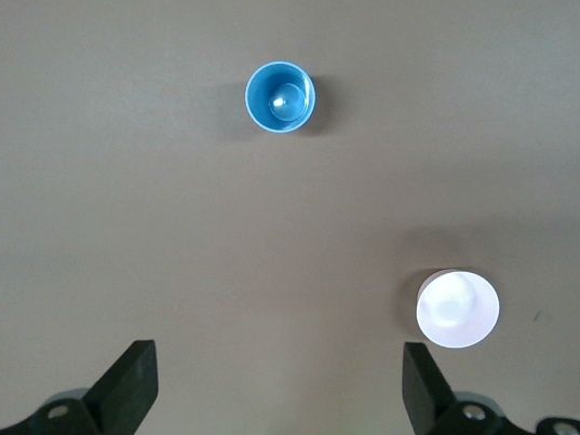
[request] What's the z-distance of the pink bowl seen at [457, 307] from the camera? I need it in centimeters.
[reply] Approximately 62.7 centimeters.
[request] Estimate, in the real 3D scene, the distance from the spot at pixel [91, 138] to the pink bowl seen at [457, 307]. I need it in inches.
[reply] Approximately 23.6 inches.
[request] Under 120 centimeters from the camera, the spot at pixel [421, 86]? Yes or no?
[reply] Yes.
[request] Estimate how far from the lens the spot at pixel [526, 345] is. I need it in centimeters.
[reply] Approximately 63.9 centimeters.
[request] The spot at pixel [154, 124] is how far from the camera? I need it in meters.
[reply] Approximately 0.608 meters.
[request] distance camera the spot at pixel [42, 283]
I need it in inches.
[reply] Approximately 26.6 inches.
